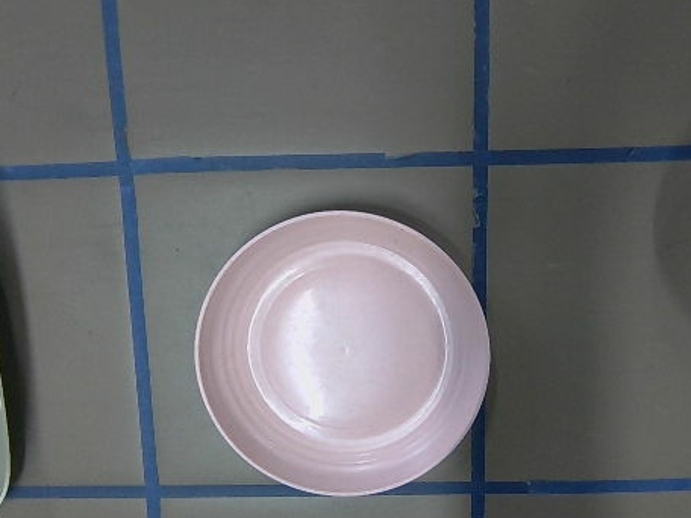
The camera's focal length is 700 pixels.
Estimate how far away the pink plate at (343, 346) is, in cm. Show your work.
Real size ~ 20.1 cm
Opposite edges: (196, 352), (488, 352)
Apparent size = 488 - 196 = 292 px
Distance = focal length * real size / apparent size = 700 * 20.1 / 292 = 48.2 cm
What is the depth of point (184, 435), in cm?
52.1
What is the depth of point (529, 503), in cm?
52.6
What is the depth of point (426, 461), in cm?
49.9
